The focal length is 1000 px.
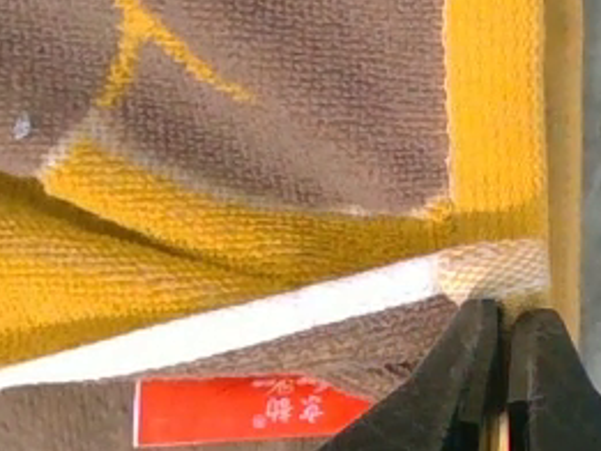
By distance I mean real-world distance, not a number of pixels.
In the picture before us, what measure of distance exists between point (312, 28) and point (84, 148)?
0.041m

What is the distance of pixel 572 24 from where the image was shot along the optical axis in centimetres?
14.9

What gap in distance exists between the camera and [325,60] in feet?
0.515

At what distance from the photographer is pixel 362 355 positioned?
0.534 ft

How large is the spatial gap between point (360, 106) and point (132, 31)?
3.7 cm

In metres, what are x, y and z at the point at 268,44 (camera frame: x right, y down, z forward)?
(-0.004, -0.028, 0.159)

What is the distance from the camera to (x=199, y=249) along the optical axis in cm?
16.9

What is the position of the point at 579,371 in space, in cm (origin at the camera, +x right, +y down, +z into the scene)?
(3.1, 1.6, 10.8)

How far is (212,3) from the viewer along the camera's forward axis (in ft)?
0.526

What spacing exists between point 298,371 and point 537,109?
58mm

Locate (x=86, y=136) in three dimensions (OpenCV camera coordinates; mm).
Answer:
(-32, -14, 169)

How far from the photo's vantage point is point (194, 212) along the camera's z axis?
168mm

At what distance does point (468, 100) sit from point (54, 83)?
0.065 m

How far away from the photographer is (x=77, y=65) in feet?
0.549

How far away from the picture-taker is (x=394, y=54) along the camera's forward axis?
0.154 metres

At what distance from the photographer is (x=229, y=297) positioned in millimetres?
169
